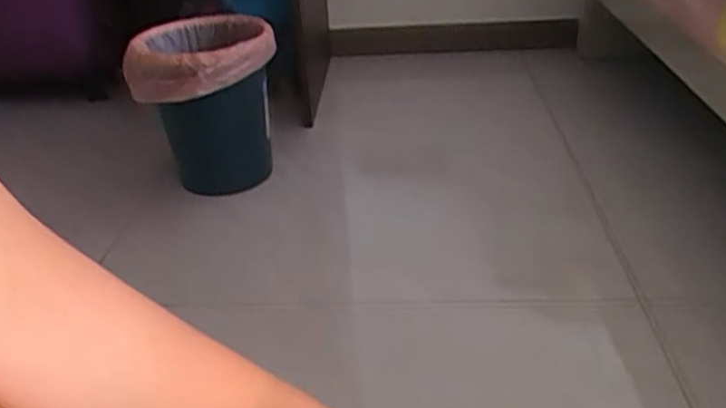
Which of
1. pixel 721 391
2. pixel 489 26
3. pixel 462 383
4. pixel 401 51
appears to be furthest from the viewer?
pixel 401 51

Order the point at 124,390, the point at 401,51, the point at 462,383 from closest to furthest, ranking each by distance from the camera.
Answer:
1. the point at 124,390
2. the point at 462,383
3. the point at 401,51

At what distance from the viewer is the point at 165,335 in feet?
1.051

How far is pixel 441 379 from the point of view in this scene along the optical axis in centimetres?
97.7

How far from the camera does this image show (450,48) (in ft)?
5.962

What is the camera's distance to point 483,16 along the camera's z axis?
1.614 m

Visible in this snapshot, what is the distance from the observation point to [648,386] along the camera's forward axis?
0.833m

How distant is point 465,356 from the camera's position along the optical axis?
96.6 centimetres

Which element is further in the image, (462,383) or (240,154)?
(240,154)

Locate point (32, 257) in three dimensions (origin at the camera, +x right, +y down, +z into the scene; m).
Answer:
(-0.140, 0.022, 0.279)

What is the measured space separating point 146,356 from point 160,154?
1.519 m

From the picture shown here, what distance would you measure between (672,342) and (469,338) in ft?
0.886

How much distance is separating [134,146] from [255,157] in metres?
0.723

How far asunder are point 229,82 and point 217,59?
1.69 inches

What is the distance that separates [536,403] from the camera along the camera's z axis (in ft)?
3.009

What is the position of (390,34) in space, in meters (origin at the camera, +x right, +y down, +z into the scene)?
(0.071, -0.445, 1.726)

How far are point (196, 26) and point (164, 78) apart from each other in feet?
0.637

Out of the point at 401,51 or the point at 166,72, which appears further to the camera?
the point at 401,51

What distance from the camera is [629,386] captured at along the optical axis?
0.850 m

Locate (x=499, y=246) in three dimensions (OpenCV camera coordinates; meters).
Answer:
(0.270, 0.083, 1.295)

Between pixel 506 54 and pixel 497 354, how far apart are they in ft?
3.356

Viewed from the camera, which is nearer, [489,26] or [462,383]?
[462,383]

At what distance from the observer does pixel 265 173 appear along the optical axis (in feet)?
3.971
